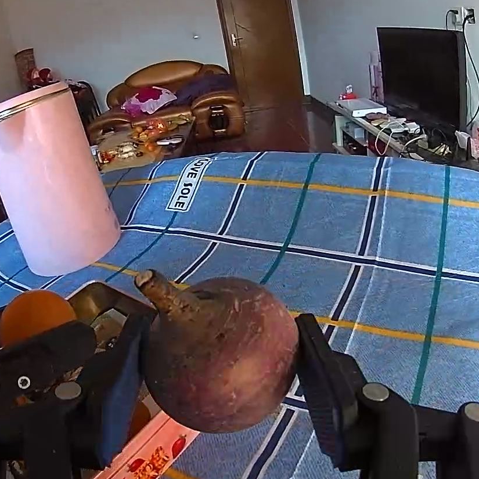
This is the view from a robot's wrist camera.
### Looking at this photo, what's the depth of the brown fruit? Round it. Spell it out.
nine centimetres

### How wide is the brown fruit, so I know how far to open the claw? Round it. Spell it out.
four centimetres

